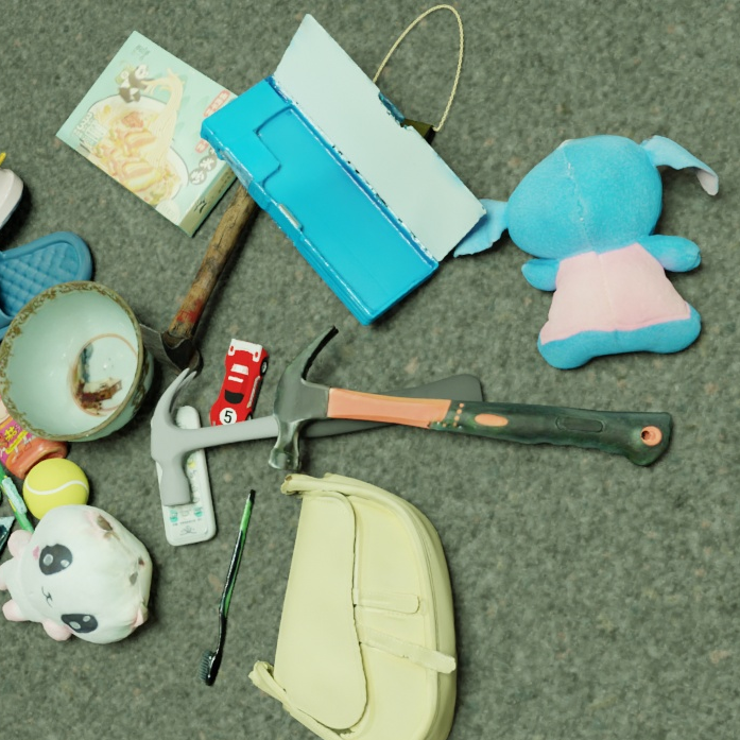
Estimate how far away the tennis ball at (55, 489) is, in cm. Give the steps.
Opposite edges: (22, 496), (86, 475)
True span parallel to the image plane ≈ 6.8 cm
Apparent span = √((86 − 22)² + (496 − 475)²) = 67 px
Focal length ≈ 970 px
Depth = focal length × true span ÷ apparent span = 970 × 6.8 ÷ 67 = 98.4 cm
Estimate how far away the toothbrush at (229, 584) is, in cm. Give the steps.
Opposite edges: (255, 494), (206, 685)
True span parallel to the image plane ≈ 18.7 cm
Apparent span = √((255 − 206)² + (685 − 494)²) = 197 px
Depth = focal length × true span ÷ apparent span = 970 × 18.7 ÷ 197 = 92.1 cm
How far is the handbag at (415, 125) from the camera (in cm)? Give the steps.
Opposite edges: (464, 31), (402, 124)
True span parallel to the image plane ≈ 10.8 cm
Apparent span = √((464 − 402)² + (124 − 31)²) = 112 px
Depth = focal length × true span ÷ apparent span = 970 × 10.8 ÷ 112 = 93.5 cm
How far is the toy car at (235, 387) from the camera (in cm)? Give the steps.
Opposite edges: (251, 342), (228, 424)
True span parallel to the image plane ≈ 8.3 cm
Apparent span = √((251 − 228)² + (424 − 342)²) = 85 px
Depth = focal length × true span ÷ apparent span = 970 × 8.3 ÷ 85 = 94.7 cm
